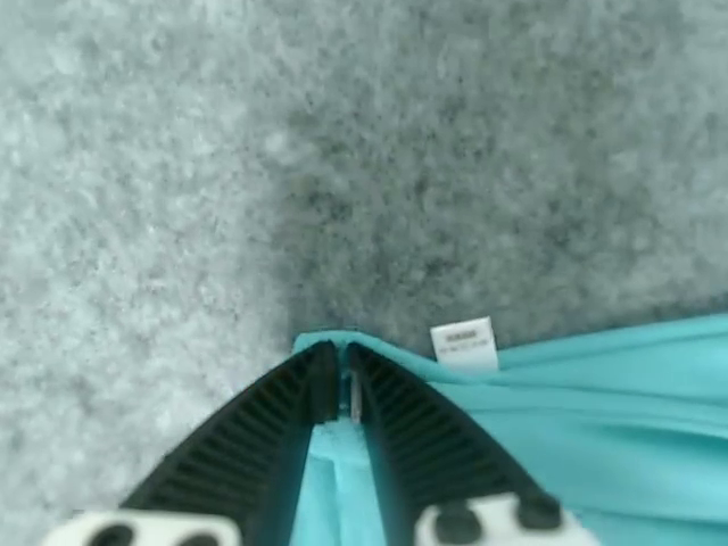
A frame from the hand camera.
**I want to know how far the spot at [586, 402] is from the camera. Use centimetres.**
It's 12 centimetres away.

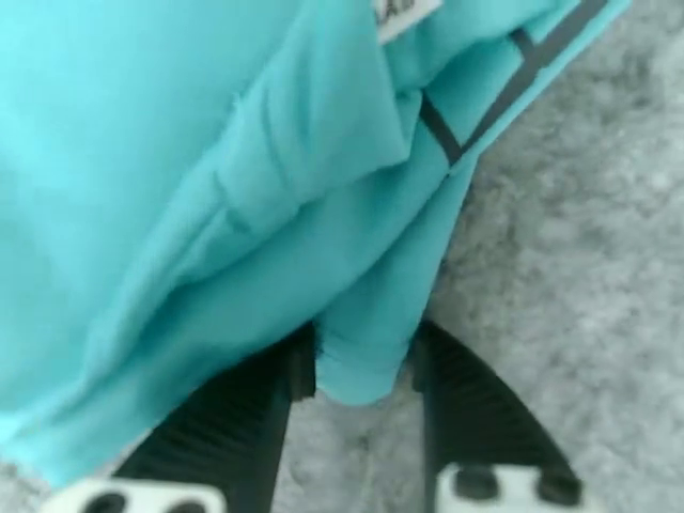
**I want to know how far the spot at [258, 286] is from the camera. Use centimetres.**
It's 11 centimetres away.

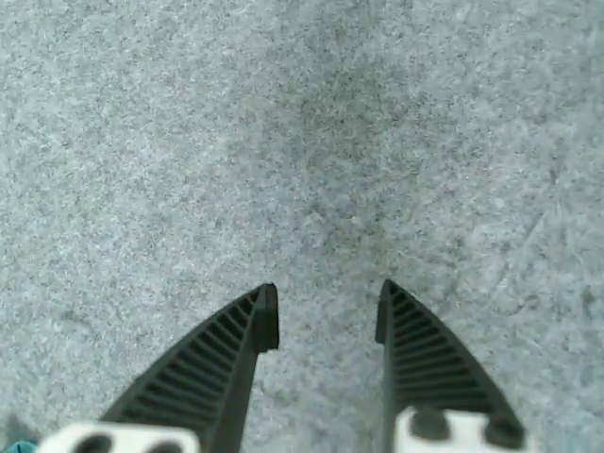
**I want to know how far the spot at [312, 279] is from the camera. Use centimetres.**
It's 23 centimetres away.

